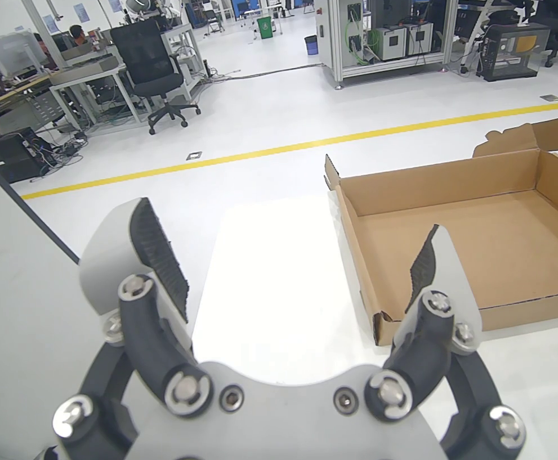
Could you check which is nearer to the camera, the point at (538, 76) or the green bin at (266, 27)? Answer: the point at (538, 76)
